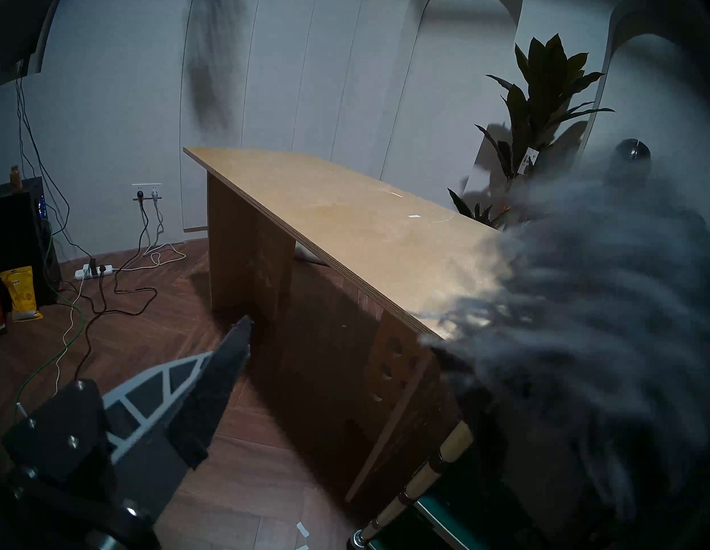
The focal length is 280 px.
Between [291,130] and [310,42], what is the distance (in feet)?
2.094

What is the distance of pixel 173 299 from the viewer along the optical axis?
1.341 meters

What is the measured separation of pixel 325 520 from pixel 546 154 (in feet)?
5.730

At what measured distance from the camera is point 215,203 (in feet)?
3.626

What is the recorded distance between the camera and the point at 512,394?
0.069 m

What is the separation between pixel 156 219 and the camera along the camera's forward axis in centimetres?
167.7

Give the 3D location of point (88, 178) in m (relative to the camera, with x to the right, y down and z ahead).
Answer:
(-1.509, -0.547, 1.263)

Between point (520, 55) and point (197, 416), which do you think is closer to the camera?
point (197, 416)

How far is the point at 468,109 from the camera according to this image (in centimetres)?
166.2

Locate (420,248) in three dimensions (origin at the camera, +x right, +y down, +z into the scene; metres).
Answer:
(0.127, -0.051, 0.526)

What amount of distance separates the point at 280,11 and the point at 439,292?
2.112 metres

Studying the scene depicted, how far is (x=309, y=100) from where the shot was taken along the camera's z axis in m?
1.965

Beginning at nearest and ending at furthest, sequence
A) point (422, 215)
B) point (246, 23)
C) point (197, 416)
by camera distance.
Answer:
point (197, 416), point (422, 215), point (246, 23)

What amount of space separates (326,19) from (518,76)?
137.7cm

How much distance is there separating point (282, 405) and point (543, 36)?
2118 mm

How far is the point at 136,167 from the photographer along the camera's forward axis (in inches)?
56.43

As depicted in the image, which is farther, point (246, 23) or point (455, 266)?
point (246, 23)

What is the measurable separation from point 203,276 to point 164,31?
1.412m

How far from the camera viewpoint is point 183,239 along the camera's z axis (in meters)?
1.881

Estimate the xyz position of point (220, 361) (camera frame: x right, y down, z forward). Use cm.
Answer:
(-4.3, 2.8, 8.4)

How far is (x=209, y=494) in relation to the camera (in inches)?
26.06

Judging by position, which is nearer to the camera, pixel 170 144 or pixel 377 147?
pixel 170 144

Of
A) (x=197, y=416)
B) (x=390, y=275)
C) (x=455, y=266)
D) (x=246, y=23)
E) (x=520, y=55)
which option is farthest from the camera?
(x=246, y=23)
